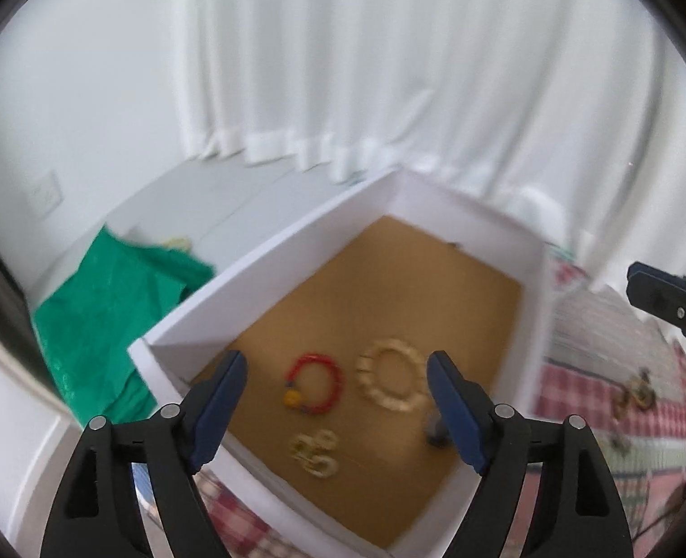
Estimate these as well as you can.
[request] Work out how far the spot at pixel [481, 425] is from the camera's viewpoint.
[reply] 6.6 cm
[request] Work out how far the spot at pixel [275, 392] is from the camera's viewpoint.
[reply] 27.5 cm
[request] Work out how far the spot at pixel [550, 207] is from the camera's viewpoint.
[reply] 47.5 cm
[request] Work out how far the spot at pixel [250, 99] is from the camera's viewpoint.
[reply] 54.7 cm
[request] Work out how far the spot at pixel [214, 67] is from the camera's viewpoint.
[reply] 49.9 cm
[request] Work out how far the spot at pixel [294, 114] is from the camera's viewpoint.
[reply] 55.2 cm
